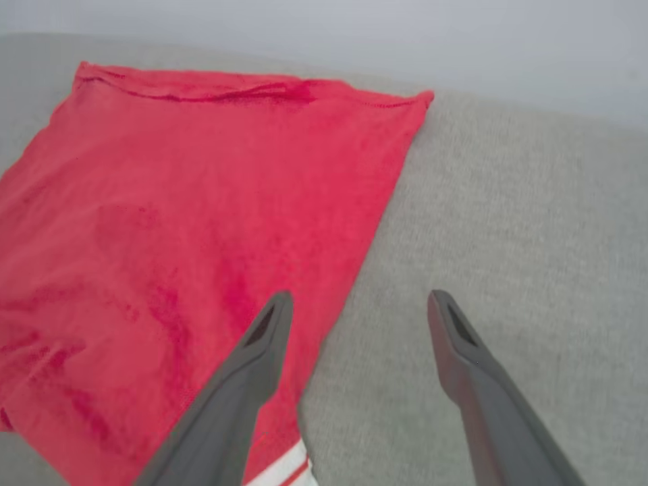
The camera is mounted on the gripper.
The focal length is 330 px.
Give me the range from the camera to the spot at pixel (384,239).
23 centimetres.
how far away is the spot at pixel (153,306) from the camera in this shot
23 centimetres.
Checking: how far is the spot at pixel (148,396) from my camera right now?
21 centimetres.
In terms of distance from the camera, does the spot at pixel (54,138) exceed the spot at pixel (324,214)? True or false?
True.
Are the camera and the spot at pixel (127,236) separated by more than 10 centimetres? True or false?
True.
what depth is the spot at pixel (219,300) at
23 centimetres.
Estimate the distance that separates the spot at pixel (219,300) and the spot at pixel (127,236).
9 centimetres.
